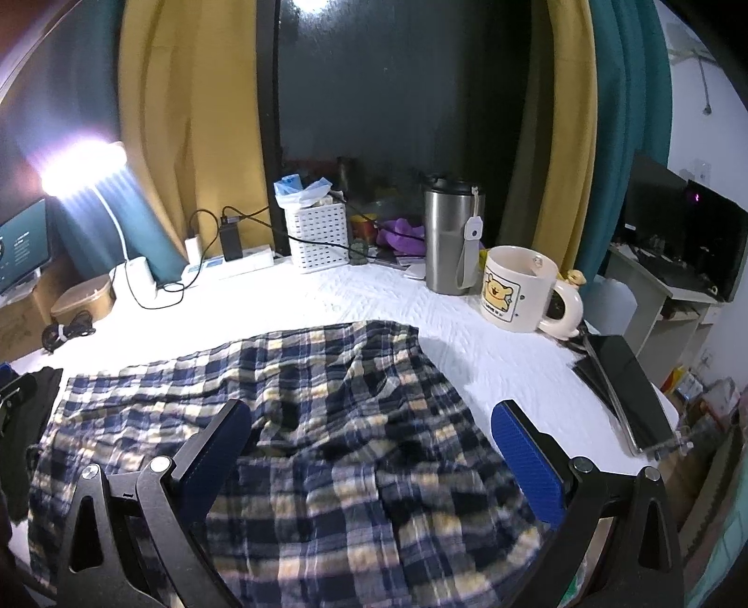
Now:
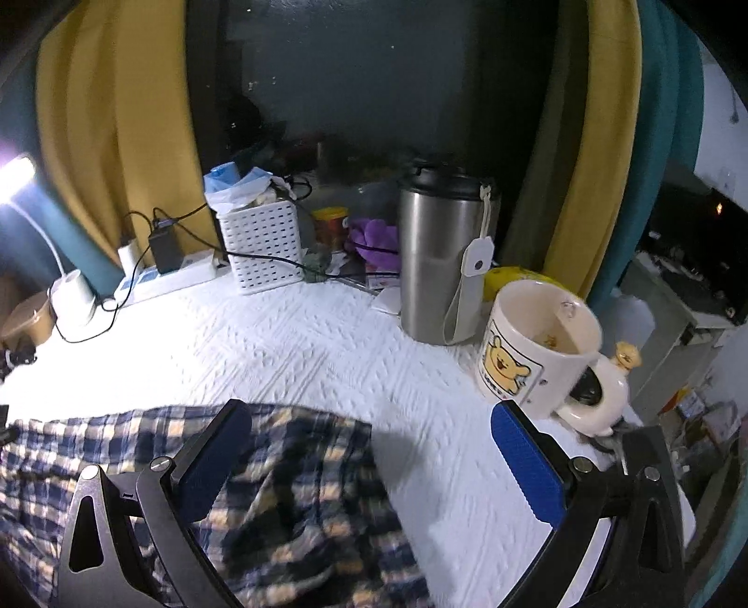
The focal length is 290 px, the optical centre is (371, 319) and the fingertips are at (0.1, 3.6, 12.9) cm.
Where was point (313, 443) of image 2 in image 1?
[385, 333]
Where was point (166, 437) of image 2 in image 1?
[266, 351]
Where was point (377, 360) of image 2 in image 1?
[413, 303]
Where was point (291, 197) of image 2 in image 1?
[343, 200]
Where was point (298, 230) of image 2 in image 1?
[346, 225]
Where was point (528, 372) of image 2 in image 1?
[511, 291]
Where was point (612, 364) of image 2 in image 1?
[566, 283]
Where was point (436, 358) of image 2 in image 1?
[453, 301]
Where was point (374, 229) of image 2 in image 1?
[401, 224]
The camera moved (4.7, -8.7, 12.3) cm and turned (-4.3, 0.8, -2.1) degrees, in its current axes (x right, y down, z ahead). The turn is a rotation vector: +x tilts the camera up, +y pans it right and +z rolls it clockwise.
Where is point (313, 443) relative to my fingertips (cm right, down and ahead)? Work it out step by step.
Match in image 1: (385, 333)
Lens distortion: too large to triangulate
Depth ≈ 17.1 cm
Right of the camera ≈ -3.7 cm
Down from the camera ≈ 8.0 cm
Offset = (right, down, depth) - fingertips = (-3.7, 8.0, 17.1) - (0.1, 3.6, 12.9) = (-3.8, 4.4, 4.2) cm
Is that point where the fingertips would close? no
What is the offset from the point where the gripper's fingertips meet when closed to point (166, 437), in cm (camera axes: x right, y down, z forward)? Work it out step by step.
Match in image 1: (266, 351)
Lens distortion: too large to triangulate
Depth ≈ 17.3 cm
Right of the camera ≈ -16.4 cm
Down from the camera ≈ 9.4 cm
Offset = (right, down, depth) - fingertips = (-16.4, 9.4, 17.3) - (0.1, 3.6, 12.9) = (-16.5, 5.8, 4.4) cm
Is that point where the fingertips would close? no
